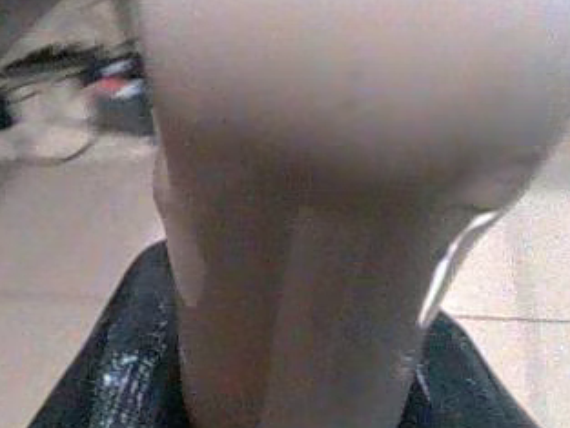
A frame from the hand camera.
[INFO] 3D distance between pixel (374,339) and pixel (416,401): 14 millimeters
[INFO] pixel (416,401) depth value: 66 millimeters
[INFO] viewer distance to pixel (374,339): 54 millimeters
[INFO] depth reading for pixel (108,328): 67 millimeters
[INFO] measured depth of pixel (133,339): 65 millimeters
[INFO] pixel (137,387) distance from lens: 61 millimeters
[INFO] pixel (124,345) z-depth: 64 millimeters
